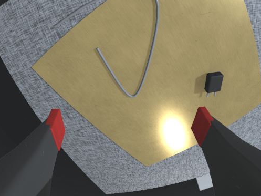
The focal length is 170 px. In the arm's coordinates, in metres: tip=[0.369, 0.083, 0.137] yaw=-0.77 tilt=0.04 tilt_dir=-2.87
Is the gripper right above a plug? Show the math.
Plug: pixel (213, 82)
Spot straight below the gripper: (122, 33)
Error right in the picture ~ 0.188 m
Error up in the picture ~ -0.085 m
Picture right, in the arm's axes = (cos(yaw), sin(yaw)) = (cos(-0.77), sin(-0.77)) = (0.718, -0.696)
Picture up, in the arm's axes = (-sin(yaw), cos(yaw)) = (0.696, 0.718)
Move = error right * picture right + error up * picture up = 0.188 * (0.718, -0.696) + (-0.085) * (0.696, 0.718) = (0.076, -0.192) m
New position = tip + move = (0.369, 0.083) + (0.076, -0.192) = (0.445, -0.109) m
Length of the move = sqrt(0.076**2 + (-0.192)**2) = 0.206 m
Lined up (within 0.02 m)? 0.206 >= 0.02, so no
